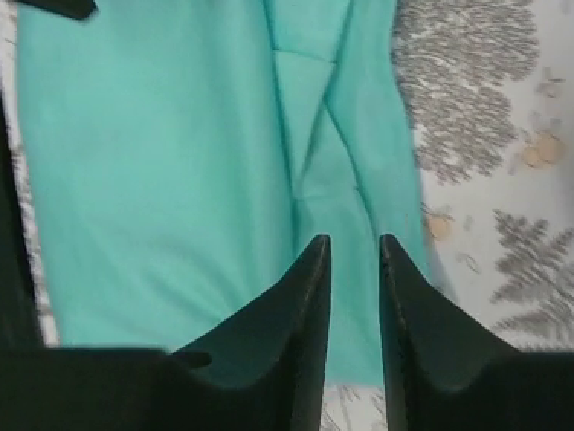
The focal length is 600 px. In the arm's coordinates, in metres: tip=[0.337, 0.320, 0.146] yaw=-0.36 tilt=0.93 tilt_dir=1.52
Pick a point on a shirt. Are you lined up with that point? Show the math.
Shirt: pixel (174, 103)
Where the gripper would land if lowered straight down: (465, 213)
Offset right in the image ≈ -0.138 m
Offset up in the image ≈ 0.052 m
Image right, in the arm's axes = (cos(yaw), sin(yaw)) = (cos(-0.36), sin(-0.36)) = (0.936, -0.352)
Image up, in the arm's axes = (-sin(yaw), cos(yaw)) = (0.352, 0.936)
Move = offset right × image right + offset up × image up = -0.138 × (0.936, -0.352) + 0.052 × (0.352, 0.936) = (-0.111, 0.097) m
Goal = tip + move = (0.337, 0.320) + (-0.111, 0.097) = (0.226, 0.417) m
Distance to move = √((-0.111)² + 0.097²) = 0.147 m
Lined up (within 0.02 m)? 0.147 ≥ 0.02, so no
